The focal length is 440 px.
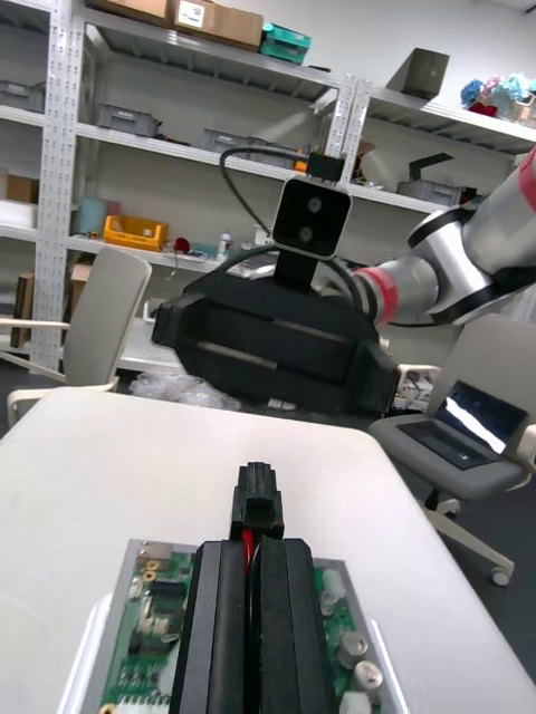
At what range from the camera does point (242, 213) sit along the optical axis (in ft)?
9.507

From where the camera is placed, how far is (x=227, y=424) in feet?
3.139

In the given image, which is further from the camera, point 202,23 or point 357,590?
point 202,23

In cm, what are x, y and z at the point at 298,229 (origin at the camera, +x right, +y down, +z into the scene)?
(2.1, -7.7, 26.5)

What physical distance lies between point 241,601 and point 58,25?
279.6 centimetres

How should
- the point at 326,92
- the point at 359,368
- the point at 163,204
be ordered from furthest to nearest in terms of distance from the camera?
1. the point at 163,204
2. the point at 326,92
3. the point at 359,368

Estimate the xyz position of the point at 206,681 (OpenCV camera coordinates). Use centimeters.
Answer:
(-1.0, 5.7, 7.6)

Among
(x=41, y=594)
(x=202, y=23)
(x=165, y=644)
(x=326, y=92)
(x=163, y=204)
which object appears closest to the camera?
(x=165, y=644)

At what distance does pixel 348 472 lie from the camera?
868mm

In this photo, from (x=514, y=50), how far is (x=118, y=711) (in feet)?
11.832

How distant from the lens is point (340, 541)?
2.160ft

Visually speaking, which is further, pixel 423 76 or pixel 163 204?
pixel 163 204

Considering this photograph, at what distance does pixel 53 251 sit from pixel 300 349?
8.372 ft

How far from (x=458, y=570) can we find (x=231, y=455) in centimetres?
42.0

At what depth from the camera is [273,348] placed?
0.260 metres

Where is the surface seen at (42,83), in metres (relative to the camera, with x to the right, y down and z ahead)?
(-1.144, -1.413, 2.239)

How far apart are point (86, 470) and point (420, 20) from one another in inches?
124.12

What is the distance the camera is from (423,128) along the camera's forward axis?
278.0 centimetres

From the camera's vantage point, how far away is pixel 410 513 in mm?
770

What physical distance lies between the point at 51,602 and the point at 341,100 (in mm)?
2578

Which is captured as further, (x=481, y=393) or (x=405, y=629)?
(x=481, y=393)

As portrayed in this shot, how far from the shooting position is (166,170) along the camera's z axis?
2.792m

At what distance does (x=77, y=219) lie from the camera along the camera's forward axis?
8.549 feet
